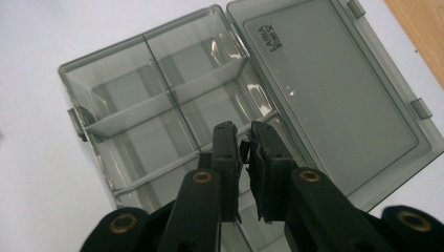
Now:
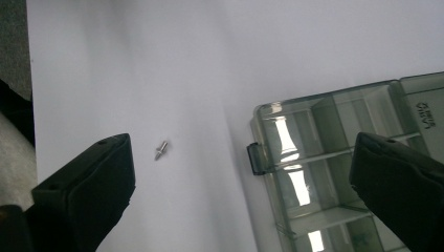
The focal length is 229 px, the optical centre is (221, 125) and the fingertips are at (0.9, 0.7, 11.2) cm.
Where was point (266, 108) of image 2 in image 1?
[72, 71]
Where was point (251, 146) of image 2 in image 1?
[71, 112]
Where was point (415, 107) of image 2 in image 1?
[257, 32]
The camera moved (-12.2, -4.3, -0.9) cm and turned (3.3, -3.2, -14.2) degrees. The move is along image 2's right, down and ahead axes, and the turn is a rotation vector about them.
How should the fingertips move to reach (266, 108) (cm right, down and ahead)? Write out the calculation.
In image 1: (72, 71)
Lens distortion: small
With the camera's turn undone = (72, 71) rotated by (-3.3, 3.2, 14.2) degrees = (107, 55)
Shift in x = 107 - 266 = -159 px
Pixels from centre = 107 - 221 = -114 px
Depth = (focal length × move right - pixels from centre × move ahead) / shift = (229 × (-12.2) - (-114) × (-0.9)) / (-159) = (-2793.8 - 102.6) / (-159) = -2896.4 / (-159) = 18.2 cm
Right of the camera = (x - centre x) × depth / focal length = (266 - 221) × 18.2 / 229 = 3.6 cm
Down from the camera = (y - centre y) × depth / focal length = (108 - 125) × 18.2 / 229 = -1.4 cm
Offset = (right, down, depth) - fingertips = (3.6, -1.4, 18.2) - (0.9, 0.7, 11.2) = (2.7, -2.1, 7.0) cm
Would closing now pinch that exact spot? no
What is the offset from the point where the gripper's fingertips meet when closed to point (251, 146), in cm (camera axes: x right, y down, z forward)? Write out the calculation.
In image 1: (71, 112)
Lens distortion: small
With the camera's turn undone = (71, 112) rotated by (-3.3, 3.2, 14.2) degrees = (95, 92)
Shift in x = 95 - 251 = -156 px
Pixels from centre = 95 - 221 = -126 px
Depth = (focal length × move right - pixels from centre × move ahead) / shift = (229 × (-12.2) - (-126) × (-0.9)) / (-156) = (-2793.8 - 113.4) / (-156) = -2907.2 / (-156) = 18.6 cm
Right of the camera = (x - centre x) × depth / focal length = (251 - 221) × 18.6 / 229 = 2.4 cm
Down from the camera = (y - centre y) × depth / focal length = (146 - 125) × 18.6 / 229 = 1.7 cm
Offset = (right, down, depth) - fingertips = (2.4, 1.7, 18.6) - (0.9, 0.7, 11.2) = (1.5, 1.0, 7.4) cm
Would closing now pinch that exact spot? no
